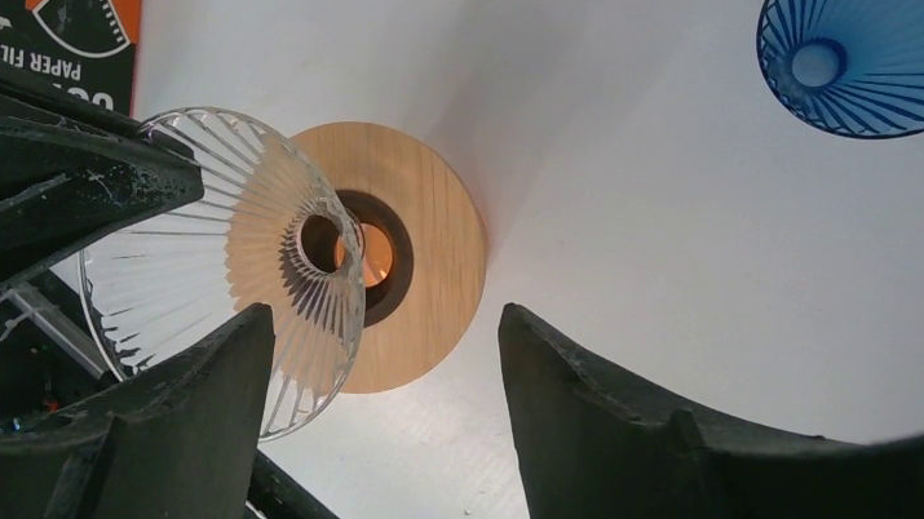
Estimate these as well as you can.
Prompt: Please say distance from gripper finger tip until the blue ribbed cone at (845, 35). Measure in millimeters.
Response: 284 mm.

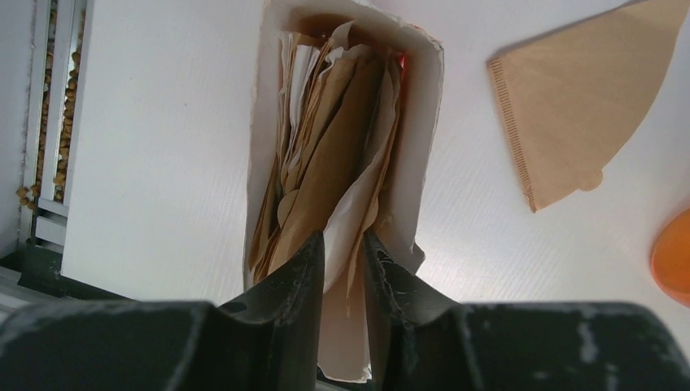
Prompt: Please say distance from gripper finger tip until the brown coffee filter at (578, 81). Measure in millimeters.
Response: 195 mm.

